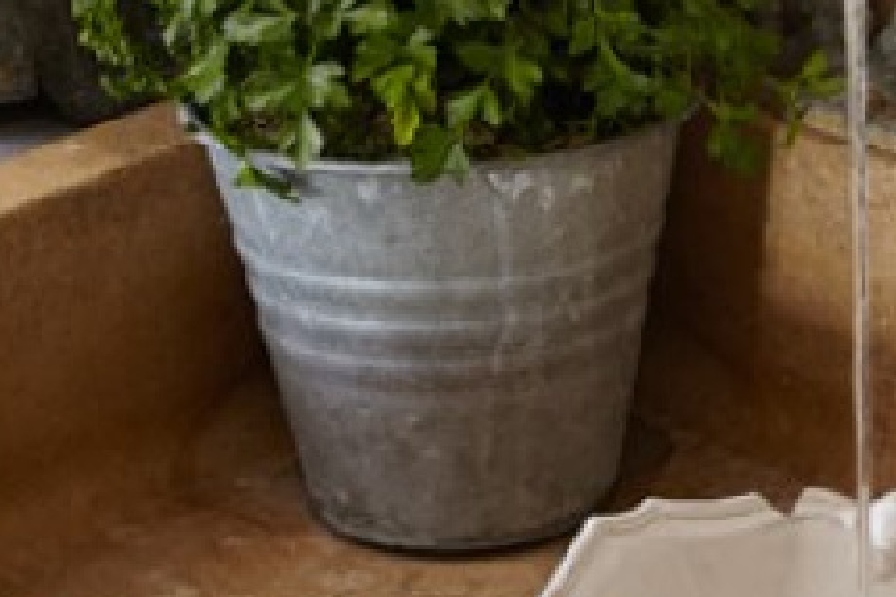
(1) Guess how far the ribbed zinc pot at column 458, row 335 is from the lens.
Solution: 2.16 m
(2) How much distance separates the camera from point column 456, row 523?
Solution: 2.21 m
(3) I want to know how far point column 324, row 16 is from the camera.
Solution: 2.12 m
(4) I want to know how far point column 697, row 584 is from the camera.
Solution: 2.07 m
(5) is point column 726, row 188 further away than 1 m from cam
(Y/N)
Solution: Y
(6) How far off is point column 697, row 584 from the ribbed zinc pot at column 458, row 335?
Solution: 0.16 m
